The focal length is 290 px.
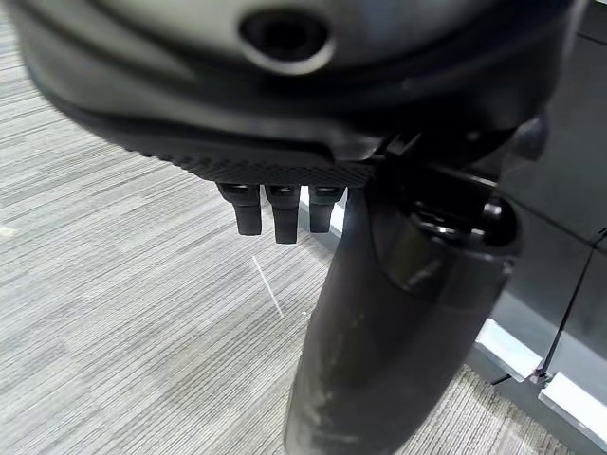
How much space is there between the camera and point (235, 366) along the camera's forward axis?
0.478 metres

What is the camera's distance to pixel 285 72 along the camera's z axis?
47mm

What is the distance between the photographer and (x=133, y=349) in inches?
19.02

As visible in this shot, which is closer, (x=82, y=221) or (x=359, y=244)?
(x=359, y=244)

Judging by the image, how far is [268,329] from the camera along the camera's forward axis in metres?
0.518

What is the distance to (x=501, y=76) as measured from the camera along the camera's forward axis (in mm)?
48

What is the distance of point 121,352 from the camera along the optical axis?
0.480 m

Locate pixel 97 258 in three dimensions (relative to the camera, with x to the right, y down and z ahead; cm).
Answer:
(-43.6, 3.8, 57.6)

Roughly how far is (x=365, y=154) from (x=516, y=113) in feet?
0.097

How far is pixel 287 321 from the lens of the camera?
20.83 inches

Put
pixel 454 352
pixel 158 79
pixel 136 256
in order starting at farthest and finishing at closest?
pixel 136 256 → pixel 454 352 → pixel 158 79

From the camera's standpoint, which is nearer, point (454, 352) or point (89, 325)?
point (454, 352)

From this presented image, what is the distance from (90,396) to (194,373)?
153mm

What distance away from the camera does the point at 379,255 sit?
0.063 m

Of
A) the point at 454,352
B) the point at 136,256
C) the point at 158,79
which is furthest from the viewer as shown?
the point at 136,256

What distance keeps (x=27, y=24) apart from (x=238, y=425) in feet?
1.656

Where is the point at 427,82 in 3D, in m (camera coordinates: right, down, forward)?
(0.019, -0.026, 0.048)

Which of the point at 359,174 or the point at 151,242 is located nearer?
the point at 359,174

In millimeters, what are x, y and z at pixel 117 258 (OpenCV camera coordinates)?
(-398, 39, 579)

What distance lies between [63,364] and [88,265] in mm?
185

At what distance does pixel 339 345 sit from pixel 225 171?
2.09 inches

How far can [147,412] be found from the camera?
43.3 cm

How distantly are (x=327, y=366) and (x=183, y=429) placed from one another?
0.467 meters
